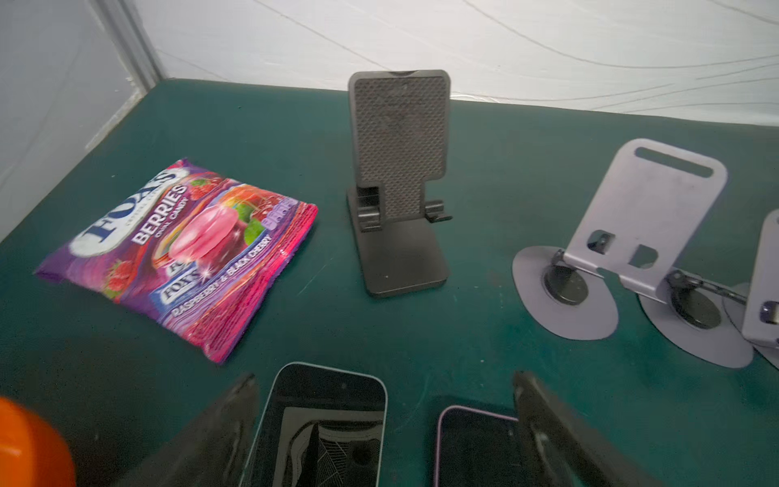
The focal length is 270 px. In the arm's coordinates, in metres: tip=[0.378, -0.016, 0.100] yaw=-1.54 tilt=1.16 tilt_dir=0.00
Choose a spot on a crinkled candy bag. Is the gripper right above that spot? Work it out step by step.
Crinkled candy bag: at (188, 252)
Spot straight below the gripper: (371, 428)
Error right in the picture ~ -0.136 m
Error up in the picture ~ 0.099 m
Picture right, in the arm's axes = (cos(yaw), sin(yaw)) = (cos(-1.54), sin(-1.54)) = (0.031, -1.000)
Picture up, in the arm's axes = (-sin(yaw), cos(yaw)) = (1.000, 0.031)
Move = error right * picture right + error up * picture up = -0.136 * (0.031, -1.000) + 0.099 * (1.000, 0.031) = (0.095, 0.139) m
New position = tip + move = (0.378, -0.016) + (0.095, 0.139) = (0.473, 0.123) m
Distance to move = sqrt(0.095**2 + 0.139**2) = 0.168 m
Lined up (within 0.02 m)? 0.168 >= 0.02, so no
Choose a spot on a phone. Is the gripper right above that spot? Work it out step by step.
Phone: at (320, 433)
Spot straight below the gripper: (371, 428)
Error right in the picture ~ -0.029 m
Error up in the picture ~ -0.002 m
Picture right, in the arm's axes = (cos(yaw), sin(yaw)) = (cos(-1.54), sin(-1.54)) = (0.031, -1.000)
Picture up, in the arm's axes = (-sin(yaw), cos(yaw)) = (1.000, 0.031)
Move = error right * picture right + error up * picture up = -0.029 * (0.031, -1.000) + (-0.002) * (1.000, 0.031) = (-0.003, 0.029) m
New position = tip + move = (0.378, -0.016) + (-0.003, 0.029) = (0.375, 0.013) m
Distance to move = sqrt((-0.003)**2 + 0.029**2) = 0.029 m
Lined up (within 0.02 m)? 0.029 >= 0.02, so no
